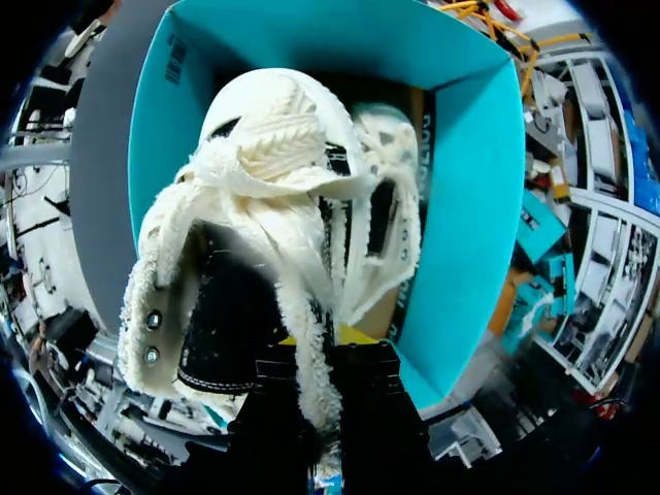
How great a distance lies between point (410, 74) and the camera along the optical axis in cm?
18.5

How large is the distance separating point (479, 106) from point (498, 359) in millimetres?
2427

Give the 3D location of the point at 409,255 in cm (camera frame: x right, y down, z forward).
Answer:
(7.0, 0.9, 18.2)

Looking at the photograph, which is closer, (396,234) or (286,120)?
(286,120)

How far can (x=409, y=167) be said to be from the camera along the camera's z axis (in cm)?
18.6

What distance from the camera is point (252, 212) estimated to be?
0.258ft

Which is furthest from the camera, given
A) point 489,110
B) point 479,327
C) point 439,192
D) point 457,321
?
point 439,192

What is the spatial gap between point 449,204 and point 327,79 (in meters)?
0.204

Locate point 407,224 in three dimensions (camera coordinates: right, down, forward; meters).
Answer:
(0.070, -0.019, 0.187)

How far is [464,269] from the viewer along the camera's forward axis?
0.196 m

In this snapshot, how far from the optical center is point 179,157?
13.4 cm

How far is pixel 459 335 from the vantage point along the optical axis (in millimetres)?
198

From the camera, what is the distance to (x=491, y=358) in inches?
58.09

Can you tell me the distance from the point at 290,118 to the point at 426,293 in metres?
0.249

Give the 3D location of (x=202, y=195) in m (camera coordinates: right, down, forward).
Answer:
(-0.051, -0.020, 0.075)

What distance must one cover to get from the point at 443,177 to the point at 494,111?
101 mm

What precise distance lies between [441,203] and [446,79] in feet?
0.509

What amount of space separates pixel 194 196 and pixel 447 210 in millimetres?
234

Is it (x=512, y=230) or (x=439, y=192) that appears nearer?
(x=512, y=230)

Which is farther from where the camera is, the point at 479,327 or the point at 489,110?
the point at 479,327

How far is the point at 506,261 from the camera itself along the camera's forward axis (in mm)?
146

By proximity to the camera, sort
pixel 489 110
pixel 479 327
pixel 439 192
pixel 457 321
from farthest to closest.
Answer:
pixel 439 192 > pixel 457 321 > pixel 479 327 > pixel 489 110

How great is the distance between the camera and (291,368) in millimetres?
71
